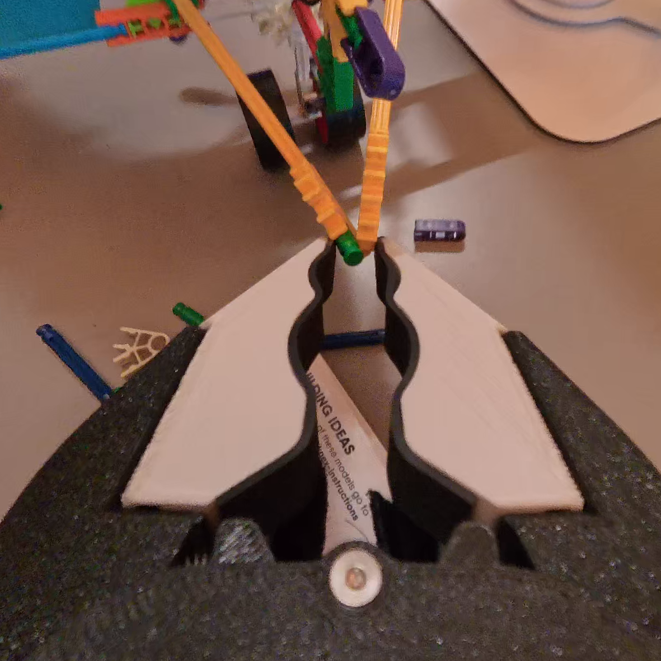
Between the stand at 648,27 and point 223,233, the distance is 27 cm.
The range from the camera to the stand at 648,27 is 23 cm.
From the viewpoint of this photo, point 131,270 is 22 cm away.
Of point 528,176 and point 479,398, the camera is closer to point 479,398.
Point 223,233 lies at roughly 22 cm from the camera.
